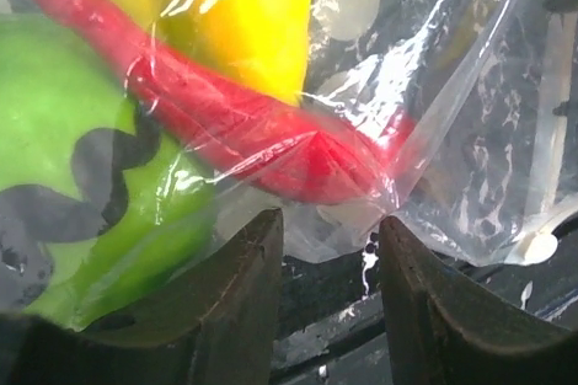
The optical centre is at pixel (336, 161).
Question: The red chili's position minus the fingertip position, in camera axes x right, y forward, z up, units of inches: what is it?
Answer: (-0.4, -0.5, 0.8)

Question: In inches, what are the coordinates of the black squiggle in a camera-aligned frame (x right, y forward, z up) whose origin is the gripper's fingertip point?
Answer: (-2.5, -1.4, 0.2)

